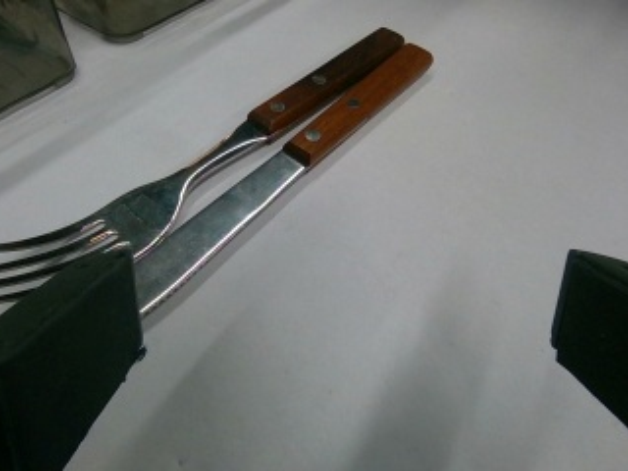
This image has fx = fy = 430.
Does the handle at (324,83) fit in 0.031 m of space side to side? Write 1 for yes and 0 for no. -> 1
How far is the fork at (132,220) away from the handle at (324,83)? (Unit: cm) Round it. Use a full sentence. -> The distance from the fork at (132,220) to the handle at (324,83) is 10 cm.
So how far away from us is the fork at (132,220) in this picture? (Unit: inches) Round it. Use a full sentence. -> The fork at (132,220) has a depth from the camera of 5 in.
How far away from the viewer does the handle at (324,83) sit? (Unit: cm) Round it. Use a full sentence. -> The handle at (324,83) is at a depth of 18 cm.
